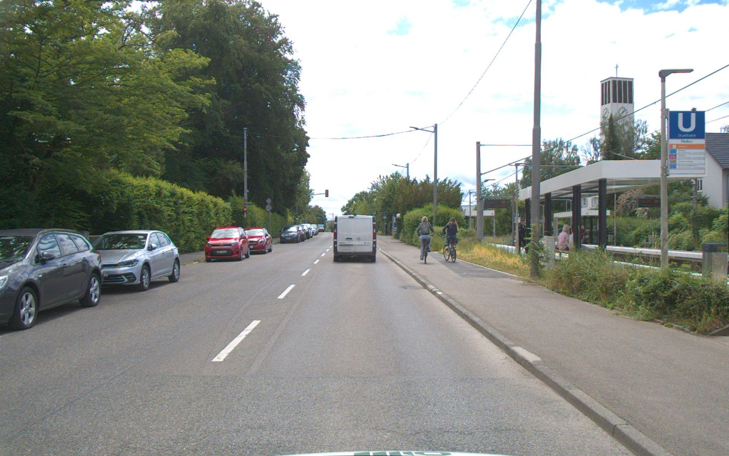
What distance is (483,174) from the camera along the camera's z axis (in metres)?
37.4

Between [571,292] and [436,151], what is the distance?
35504 millimetres

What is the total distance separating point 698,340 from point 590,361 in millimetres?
2714

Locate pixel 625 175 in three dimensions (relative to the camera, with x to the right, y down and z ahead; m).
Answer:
(6.24, -1.14, 14.97)

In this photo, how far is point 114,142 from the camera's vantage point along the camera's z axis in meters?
18.1

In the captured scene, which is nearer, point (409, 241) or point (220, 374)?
point (220, 374)

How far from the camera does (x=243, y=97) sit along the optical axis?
6945 centimetres

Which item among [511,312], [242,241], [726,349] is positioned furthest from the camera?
[242,241]

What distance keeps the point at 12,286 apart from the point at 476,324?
279 inches

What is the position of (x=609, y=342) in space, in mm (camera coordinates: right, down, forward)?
(3116, 1474, 7990)

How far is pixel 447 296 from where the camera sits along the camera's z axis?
13.1 m

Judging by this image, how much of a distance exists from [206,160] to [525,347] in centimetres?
5935

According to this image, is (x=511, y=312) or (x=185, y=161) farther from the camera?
(x=185, y=161)

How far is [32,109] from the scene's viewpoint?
1693 cm

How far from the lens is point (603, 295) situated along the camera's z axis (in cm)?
1237

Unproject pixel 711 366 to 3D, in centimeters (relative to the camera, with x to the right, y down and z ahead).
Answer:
(375, 149, 675)

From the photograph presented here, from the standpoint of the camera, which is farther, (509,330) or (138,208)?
(138,208)

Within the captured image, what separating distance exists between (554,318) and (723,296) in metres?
2.47

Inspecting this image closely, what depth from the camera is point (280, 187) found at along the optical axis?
76055mm

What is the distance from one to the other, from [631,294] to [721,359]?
4.47 meters

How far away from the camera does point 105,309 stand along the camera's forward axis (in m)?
11.8

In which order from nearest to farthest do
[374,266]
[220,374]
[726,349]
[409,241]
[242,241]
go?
[220,374] < [726,349] < [374,266] < [242,241] < [409,241]

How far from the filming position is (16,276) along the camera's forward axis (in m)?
9.13
